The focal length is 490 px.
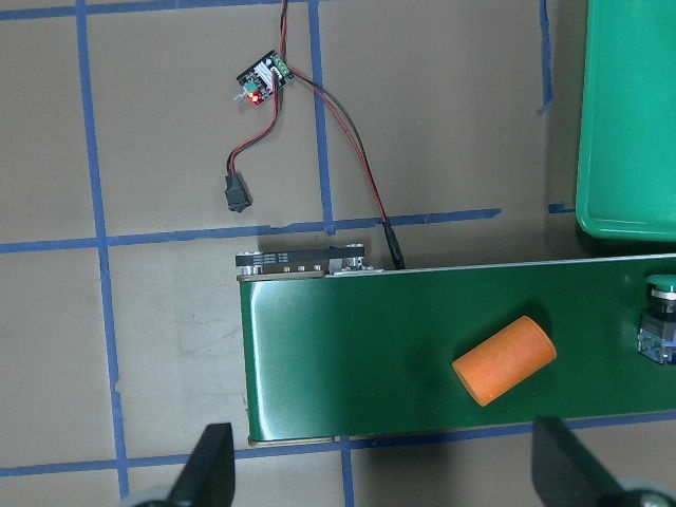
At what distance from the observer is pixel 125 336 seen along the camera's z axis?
523 millimetres

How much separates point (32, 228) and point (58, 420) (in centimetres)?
20.8

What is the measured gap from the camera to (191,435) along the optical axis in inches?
20.86

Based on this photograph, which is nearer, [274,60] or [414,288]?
[414,288]

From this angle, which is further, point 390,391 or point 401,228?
point 401,228

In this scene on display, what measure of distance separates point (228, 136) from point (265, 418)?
0.288m

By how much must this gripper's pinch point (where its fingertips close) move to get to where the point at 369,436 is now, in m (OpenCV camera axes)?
(0.017, 0.143, 0.373)

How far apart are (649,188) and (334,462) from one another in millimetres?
454

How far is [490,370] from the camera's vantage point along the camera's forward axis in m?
0.438

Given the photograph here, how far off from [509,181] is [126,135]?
41.0cm

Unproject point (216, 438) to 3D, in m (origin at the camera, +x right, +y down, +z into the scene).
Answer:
(-0.035, 0.051, 0.133)

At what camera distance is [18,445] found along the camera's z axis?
52.4cm

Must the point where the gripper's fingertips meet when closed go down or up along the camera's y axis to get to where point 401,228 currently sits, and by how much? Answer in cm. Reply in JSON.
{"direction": "up", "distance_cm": 8.4}

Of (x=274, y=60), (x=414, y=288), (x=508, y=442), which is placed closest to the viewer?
(x=414, y=288)

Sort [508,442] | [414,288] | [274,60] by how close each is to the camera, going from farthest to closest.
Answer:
[508,442] → [274,60] → [414,288]

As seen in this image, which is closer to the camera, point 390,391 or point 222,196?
point 390,391

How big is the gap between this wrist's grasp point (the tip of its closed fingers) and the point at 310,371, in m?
0.300

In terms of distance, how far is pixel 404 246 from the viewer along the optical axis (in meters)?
0.528

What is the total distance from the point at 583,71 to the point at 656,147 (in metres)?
0.115

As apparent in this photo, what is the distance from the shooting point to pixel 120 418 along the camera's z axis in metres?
0.527

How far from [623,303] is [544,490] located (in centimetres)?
38.9

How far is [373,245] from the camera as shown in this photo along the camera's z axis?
526 mm

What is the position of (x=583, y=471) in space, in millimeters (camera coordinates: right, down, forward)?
(56, 51, 114)

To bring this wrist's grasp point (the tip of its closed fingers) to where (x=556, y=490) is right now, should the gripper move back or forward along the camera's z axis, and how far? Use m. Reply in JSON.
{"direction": "back", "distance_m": 0.032}

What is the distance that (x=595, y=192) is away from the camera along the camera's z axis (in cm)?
52.6

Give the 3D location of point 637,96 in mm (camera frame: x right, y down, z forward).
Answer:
(317, -168, 523)

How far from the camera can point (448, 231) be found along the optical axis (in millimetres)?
528
